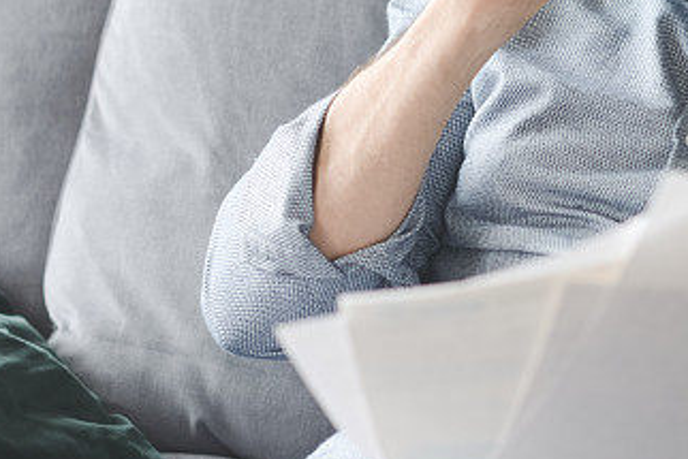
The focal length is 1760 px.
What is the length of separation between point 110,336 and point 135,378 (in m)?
0.05

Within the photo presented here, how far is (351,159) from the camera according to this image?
1.26 m

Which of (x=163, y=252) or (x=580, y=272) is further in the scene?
(x=163, y=252)

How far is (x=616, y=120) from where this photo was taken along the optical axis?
1287 millimetres

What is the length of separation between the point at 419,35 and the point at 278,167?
146mm

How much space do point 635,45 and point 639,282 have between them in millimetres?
535

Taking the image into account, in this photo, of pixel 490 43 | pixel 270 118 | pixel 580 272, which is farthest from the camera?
pixel 270 118

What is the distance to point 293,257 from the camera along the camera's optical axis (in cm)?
127

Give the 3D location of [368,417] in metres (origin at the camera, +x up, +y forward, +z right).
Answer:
(-0.09, 0.88, 0.01)

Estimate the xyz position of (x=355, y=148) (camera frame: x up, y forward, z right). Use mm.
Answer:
(58, 1259, 8)

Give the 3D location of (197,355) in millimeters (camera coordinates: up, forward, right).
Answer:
(-110, 1563, -128)

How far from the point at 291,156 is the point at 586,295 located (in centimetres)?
50

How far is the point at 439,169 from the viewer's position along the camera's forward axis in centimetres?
135

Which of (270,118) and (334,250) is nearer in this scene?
(334,250)

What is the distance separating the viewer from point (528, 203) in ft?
4.28

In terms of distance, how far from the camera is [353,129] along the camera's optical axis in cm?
127

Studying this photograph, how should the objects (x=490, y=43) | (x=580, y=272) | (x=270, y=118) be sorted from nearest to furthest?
1. (x=580, y=272)
2. (x=490, y=43)
3. (x=270, y=118)

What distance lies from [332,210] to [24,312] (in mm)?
528

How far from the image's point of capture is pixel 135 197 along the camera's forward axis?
161cm

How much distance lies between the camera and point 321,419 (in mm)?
1527

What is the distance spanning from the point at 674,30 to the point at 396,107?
0.23 m

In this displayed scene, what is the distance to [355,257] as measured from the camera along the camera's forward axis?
1284mm

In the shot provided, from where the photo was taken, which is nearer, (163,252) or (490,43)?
(490,43)
